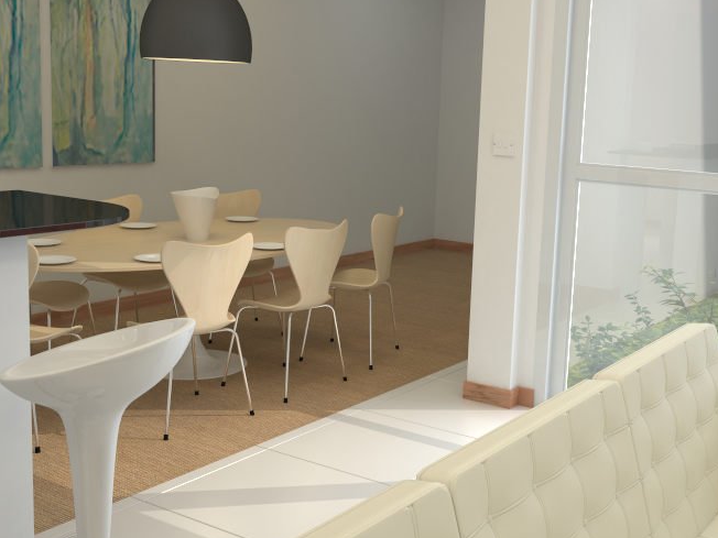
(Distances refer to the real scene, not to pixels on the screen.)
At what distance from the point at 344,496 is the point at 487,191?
1788 mm

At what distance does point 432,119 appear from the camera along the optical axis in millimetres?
9786

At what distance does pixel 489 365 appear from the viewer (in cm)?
502

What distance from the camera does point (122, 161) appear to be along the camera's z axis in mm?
6737

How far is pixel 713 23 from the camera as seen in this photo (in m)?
4.27

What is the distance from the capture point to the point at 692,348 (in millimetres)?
2719

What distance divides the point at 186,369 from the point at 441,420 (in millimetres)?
1564

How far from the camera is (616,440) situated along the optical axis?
2.24m

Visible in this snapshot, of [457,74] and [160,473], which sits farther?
[457,74]

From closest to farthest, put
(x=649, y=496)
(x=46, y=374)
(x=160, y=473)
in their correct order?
(x=46, y=374), (x=649, y=496), (x=160, y=473)

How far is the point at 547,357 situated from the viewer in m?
4.91

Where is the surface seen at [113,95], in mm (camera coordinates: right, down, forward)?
(-1620, -1157, 6604)

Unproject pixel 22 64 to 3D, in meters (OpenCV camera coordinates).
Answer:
(-2.02, -1.24, 6.04)

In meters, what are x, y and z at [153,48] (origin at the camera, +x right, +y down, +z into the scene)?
(-1.06, -1.14, 5.14)

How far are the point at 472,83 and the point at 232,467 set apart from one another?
6297 mm

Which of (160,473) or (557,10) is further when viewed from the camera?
(557,10)

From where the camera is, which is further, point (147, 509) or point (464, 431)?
point (464, 431)

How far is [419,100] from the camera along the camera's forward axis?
9.55 metres

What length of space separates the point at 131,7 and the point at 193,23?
1.76m

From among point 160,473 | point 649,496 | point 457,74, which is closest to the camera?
point 649,496

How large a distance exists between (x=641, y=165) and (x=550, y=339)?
39.3 inches

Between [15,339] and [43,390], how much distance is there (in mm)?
482

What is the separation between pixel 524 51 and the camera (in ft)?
15.3
